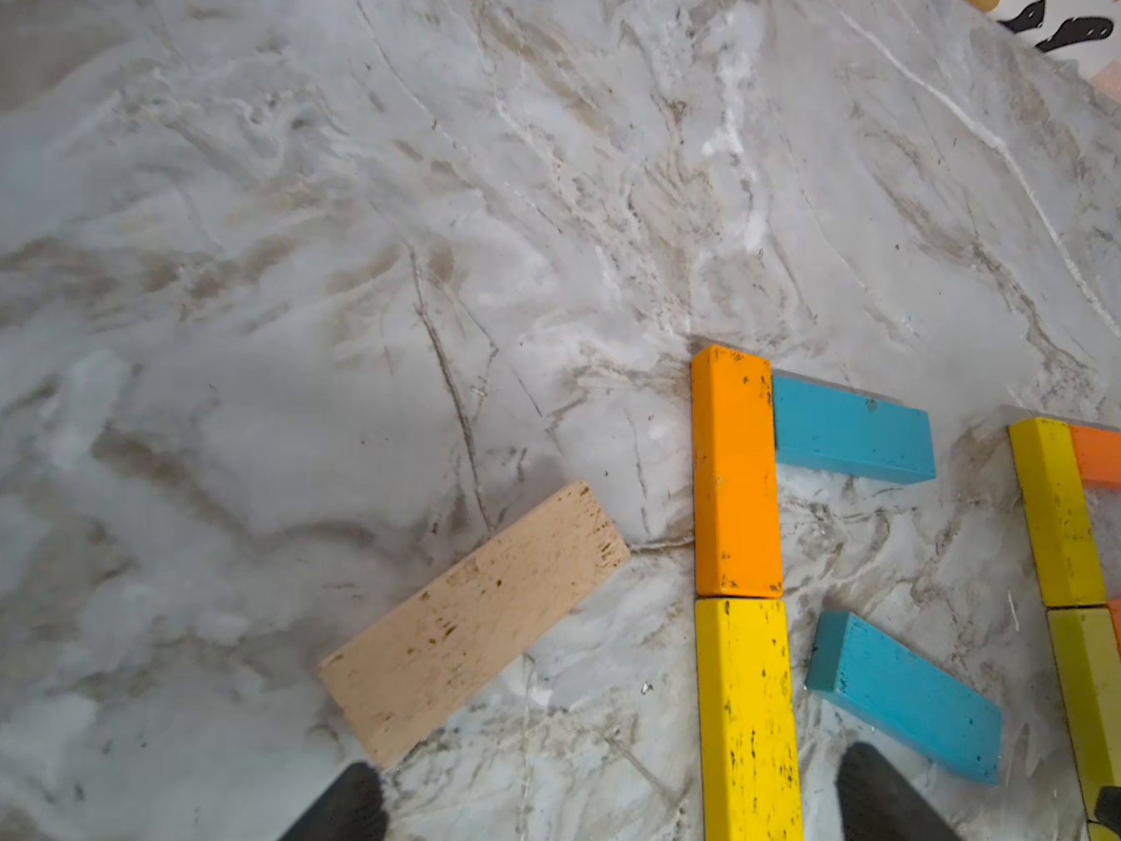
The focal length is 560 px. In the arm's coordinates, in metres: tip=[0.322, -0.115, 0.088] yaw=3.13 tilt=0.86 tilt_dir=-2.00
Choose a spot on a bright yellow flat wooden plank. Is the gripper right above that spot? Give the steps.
Bright yellow flat wooden plank: pixel (750, 758)
Going straight down, the gripper lands at: (477, 730)
Offset right in the picture ≈ 0.085 m
Offset up in the picture ≈ -0.010 m
Picture right, in the arm's axes = (cos(yaw), sin(yaw)) = (cos(3.13), sin(3.13)) = (-1.000, 0.012)
Picture up, in the arm's axes = (-sin(yaw), cos(yaw)) = (-0.012, -1.000)
Move = offset right × picture right + offset up × picture up = 0.085 × (-1.000, 0.012) + (-0.010) × (-0.012, -1.000) = (-0.085, 0.011) m
Goal = tip + move = (0.322, -0.115) + (-0.085, 0.011) = (0.237, -0.104) m
Distance to move = √((-0.085)² + 0.011²) = 0.086 m
Lined up (within 0.02 m)? 0.086 ≥ 0.02, so no
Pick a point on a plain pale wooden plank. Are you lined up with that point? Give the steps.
Plain pale wooden plank: pixel (476, 625)
Going straight down, the gripper lands at: (477, 730)
Offset right in the picture ≈ -0.005 m
Offset up in the picture ≈ 0.027 m
Picture right, in the arm's axes = (cos(yaw), sin(yaw)) = (cos(3.13), sin(3.13)) = (-1.000, 0.012)
Picture up, in the arm's axes = (-sin(yaw), cos(yaw)) = (-0.012, -1.000)
Move = offset right × picture right + offset up × picture up = -0.005 × (-1.000, 0.012) + 0.027 × (-0.012, -1.000) = (0.005, -0.027) m
Goal = tip + move = (0.322, -0.115) + (0.005, -0.027) = (0.327, -0.142) m
Distance to move = √(0.005² + (-0.027)²) = 0.027 m
Lined up (within 0.02 m)? 0.027 ≥ 0.02, so no
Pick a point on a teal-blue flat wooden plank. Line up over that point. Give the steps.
Teal-blue flat wooden plank: pixel (851, 429)
Going straight down, the gripper lands at: (477, 730)
Offset right in the picture ≈ 0.146 m
Offset up in the picture ≈ 0.102 m
Picture right, in the arm's axes = (cos(yaw), sin(yaw)) = (cos(3.13), sin(3.13)) = (-1.000, 0.012)
Picture up, in the arm's axes = (-sin(yaw), cos(yaw)) = (-0.012, -1.000)
Move = offset right × picture right + offset up × picture up = 0.146 × (-1.000, 0.012) + 0.102 × (-0.012, -1.000) = (-0.147, -0.100) m
Goal = tip + move = (0.322, -0.115) + (-0.147, -0.100) = (0.175, -0.215) m
Distance to move = √((-0.147)² + (-0.100)²) = 0.178 m
Lined up already (within 0.02 m)? 0.178 ≥ 0.02, so no
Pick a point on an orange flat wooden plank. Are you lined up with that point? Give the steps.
Orange flat wooden plank: pixel (735, 468)
Going straight down, the gripper lands at: (477, 730)
Offset right in the picture ≈ 0.086 m
Offset up in the picture ≈ 0.079 m
Picture right, in the arm's axes = (cos(yaw), sin(yaw)) = (cos(3.13), sin(3.13)) = (-1.000, 0.012)
Picture up, in the arm's axes = (-sin(yaw), cos(yaw)) = (-0.012, -1.000)
Move = offset right × picture right + offset up × picture up = 0.086 × (-1.000, 0.012) + 0.079 × (-0.012, -1.000) = (-0.087, -0.078) m
Goal = tip + move = (0.322, -0.115) + (-0.087, -0.078) = (0.235, -0.193) m
Distance to move = √((-0.087)² + (-0.078)²) = 0.117 m
Lined up (within 0.02 m)? 0.117 ≥ 0.02, so no
